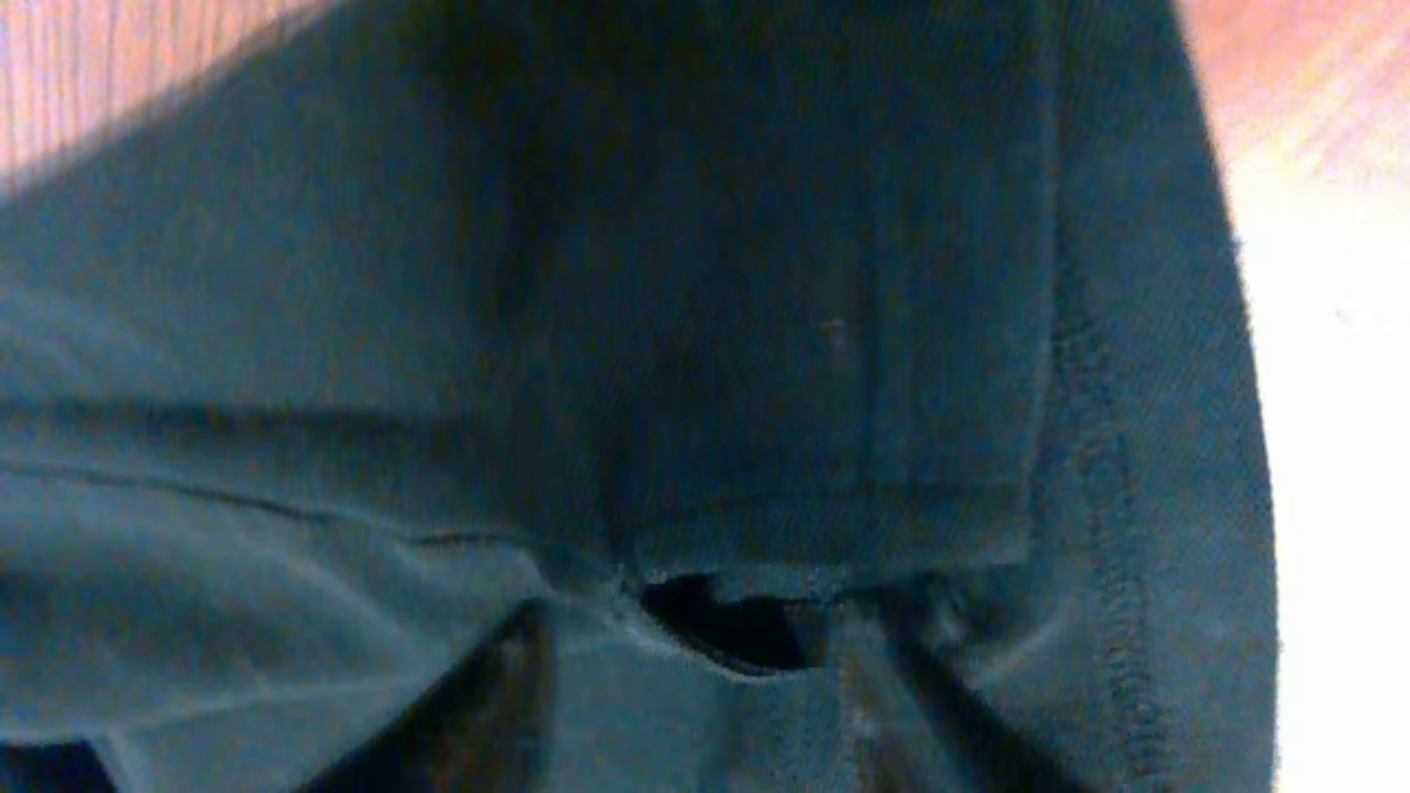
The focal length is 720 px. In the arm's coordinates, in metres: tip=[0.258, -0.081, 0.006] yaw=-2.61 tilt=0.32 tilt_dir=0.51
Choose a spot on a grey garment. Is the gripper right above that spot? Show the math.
Grey garment: at (569, 307)
Where the gripper would land: (713, 618)
Gap right in the image ≈ -0.025 m
Gap up in the image ≈ 0.041 m
Image right, in the arm's axes = (cos(yaw), sin(yaw)) = (cos(-2.61), sin(-2.61)) = (-0.862, -0.507)
Image up, in the arm's axes = (-sin(yaw), cos(yaw)) = (0.507, -0.862)
Move = gap right × image right + gap up × image up = -0.025 × (-0.862, -0.507) + 0.041 × (0.507, -0.862) = (0.042, -0.023) m
New position = tip + move = (0.258, -0.081) + (0.042, -0.023) = (0.300, -0.104) m
Distance to move = √(0.042² + (-0.023)²) = 0.048 m
Lined up (within 0.02 m)? 0.048 ≥ 0.02, so no
